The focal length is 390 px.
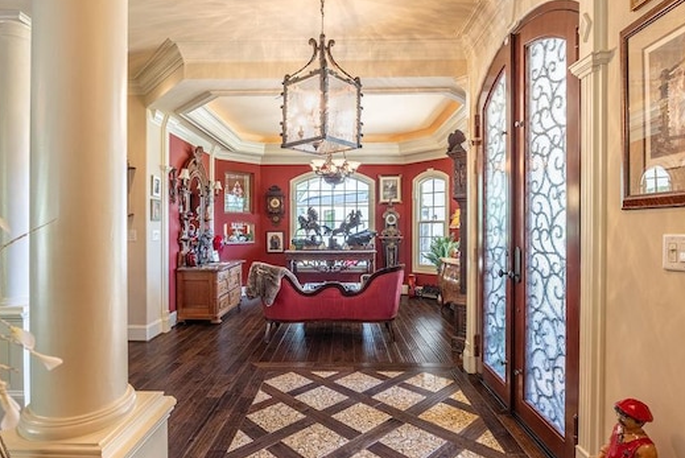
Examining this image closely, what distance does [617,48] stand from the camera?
67.0 inches

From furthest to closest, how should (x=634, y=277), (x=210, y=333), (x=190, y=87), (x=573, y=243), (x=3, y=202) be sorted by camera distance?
(x=210, y=333)
(x=190, y=87)
(x=3, y=202)
(x=573, y=243)
(x=634, y=277)

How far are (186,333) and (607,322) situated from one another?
4401 millimetres

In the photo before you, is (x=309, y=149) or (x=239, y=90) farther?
(x=239, y=90)

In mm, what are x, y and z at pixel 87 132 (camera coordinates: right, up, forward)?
(-717, 270, 1085)

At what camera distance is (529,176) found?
2.56 metres

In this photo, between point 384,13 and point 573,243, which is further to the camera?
point 384,13

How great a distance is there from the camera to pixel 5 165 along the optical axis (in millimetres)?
2573

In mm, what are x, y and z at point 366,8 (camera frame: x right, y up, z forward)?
(178, 1694, 3025)

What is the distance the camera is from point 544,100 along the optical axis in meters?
2.39

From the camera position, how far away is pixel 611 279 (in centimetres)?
174

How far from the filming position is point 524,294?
2586 millimetres

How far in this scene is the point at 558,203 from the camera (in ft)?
7.34

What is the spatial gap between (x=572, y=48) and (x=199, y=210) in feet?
16.9

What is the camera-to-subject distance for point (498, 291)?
9.98 feet

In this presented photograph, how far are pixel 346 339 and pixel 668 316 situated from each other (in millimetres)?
3419

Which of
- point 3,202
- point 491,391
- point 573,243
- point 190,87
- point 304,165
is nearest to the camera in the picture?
point 573,243

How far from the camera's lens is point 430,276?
7255mm

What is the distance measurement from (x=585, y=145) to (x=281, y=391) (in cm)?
265

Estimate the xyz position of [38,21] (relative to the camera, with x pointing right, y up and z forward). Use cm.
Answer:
(-87, 59, 110)

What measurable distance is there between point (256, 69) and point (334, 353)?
292cm

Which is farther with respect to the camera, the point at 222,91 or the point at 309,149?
the point at 222,91

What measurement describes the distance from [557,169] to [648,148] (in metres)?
0.72
